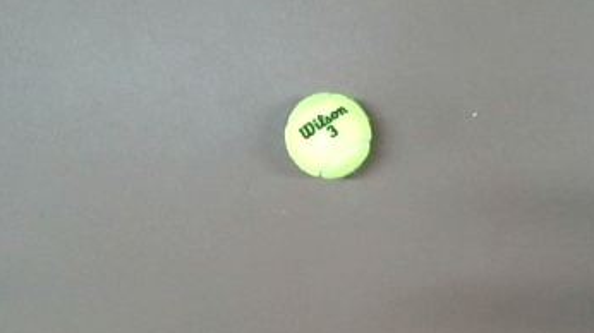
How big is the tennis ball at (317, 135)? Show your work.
Physical span ≈ 6.6 cm
Endpoints: (285, 135), (371, 135)
Span in the image = 371 - 285 = 86 px
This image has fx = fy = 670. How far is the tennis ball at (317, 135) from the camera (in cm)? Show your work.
Distance = focal length * physical span / span in the image = 670 * 6.6 / 86 = 51.4 cm
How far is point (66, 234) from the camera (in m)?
0.583
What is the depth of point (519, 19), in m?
0.549
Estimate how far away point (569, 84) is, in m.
0.556
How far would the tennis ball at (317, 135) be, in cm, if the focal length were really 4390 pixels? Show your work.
Distance = focal length * physical span / span in the image = 4390 * 6.6 / 86 = 336.9 cm
